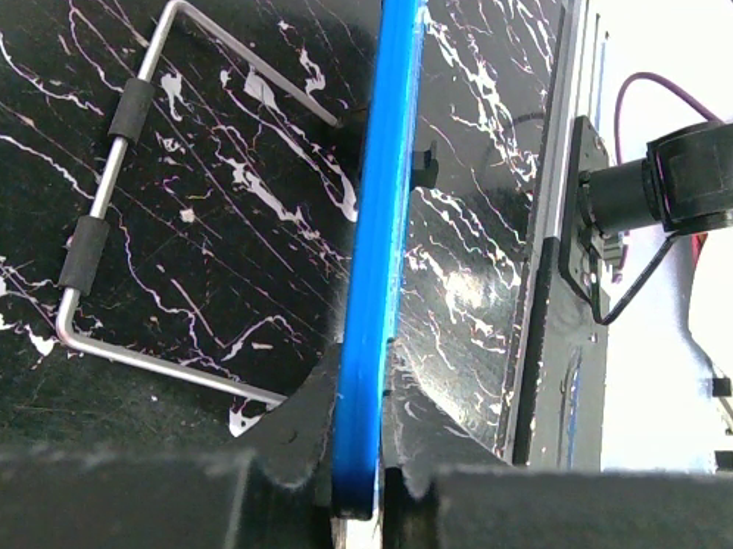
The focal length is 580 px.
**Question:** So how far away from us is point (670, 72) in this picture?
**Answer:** The camera's distance to point (670, 72) comes out to 0.815 m.

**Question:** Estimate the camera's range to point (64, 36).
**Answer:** From the lens, point (64, 36) is about 0.212 m away.

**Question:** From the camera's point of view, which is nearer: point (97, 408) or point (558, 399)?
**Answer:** In the comparison between point (97, 408) and point (558, 399), the closer to the camera is point (97, 408).

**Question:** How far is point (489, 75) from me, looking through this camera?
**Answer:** The distance from the camera to point (489, 75) is 0.466 m.

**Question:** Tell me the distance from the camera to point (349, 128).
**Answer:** Along the camera's viewing axis, point (349, 128) is 0.312 m out.

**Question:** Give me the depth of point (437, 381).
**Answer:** Seen from the camera, point (437, 381) lies at a depth of 0.347 m.

